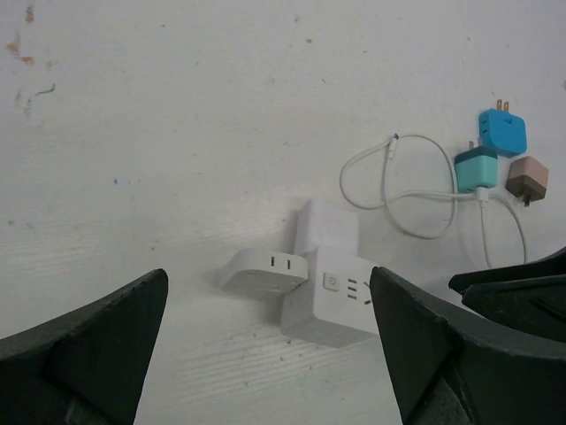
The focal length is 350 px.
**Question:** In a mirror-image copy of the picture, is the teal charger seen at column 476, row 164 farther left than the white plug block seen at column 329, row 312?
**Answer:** yes

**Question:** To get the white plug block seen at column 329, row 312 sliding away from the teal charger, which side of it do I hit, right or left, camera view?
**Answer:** right

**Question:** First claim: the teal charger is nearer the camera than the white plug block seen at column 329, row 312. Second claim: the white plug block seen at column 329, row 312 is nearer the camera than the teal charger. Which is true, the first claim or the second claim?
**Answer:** the second claim

